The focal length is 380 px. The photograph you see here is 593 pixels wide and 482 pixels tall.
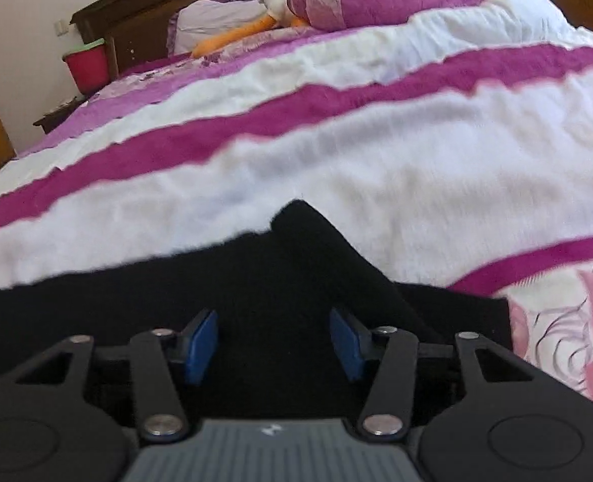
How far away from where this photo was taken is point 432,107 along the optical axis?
0.852ft

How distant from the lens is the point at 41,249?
0.889ft

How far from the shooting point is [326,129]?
0.267 meters

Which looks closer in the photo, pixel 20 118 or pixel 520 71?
pixel 520 71

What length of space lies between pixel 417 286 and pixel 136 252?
0.179 metres

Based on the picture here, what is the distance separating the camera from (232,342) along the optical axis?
14.2 centimetres

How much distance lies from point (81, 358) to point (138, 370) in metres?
0.015

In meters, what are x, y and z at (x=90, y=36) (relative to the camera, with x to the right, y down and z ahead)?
(-1.132, -1.137, 1.636)

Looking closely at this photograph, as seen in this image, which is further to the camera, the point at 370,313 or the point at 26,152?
the point at 26,152

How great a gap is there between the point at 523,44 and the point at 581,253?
1.504 feet

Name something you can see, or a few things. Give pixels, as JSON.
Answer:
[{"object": "orange soft toy", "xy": [247, 32]}]

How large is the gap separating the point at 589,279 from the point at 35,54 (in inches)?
102.05

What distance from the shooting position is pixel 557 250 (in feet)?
0.454

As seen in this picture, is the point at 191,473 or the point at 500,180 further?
the point at 500,180

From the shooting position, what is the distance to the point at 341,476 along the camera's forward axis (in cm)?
4.7

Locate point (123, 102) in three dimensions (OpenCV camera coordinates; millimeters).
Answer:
(-513, -411, 981)

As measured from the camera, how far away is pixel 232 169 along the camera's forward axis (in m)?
0.272

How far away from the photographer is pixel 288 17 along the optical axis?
1.101m
